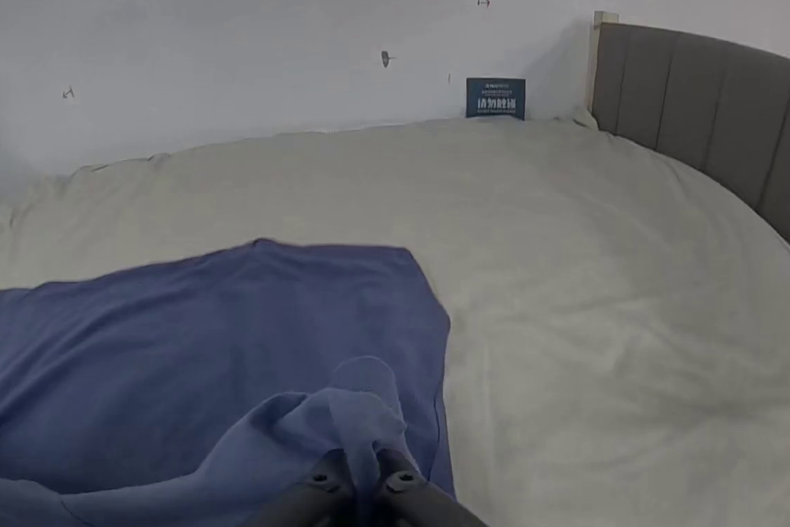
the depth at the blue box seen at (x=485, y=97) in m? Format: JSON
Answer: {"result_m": 1.010}
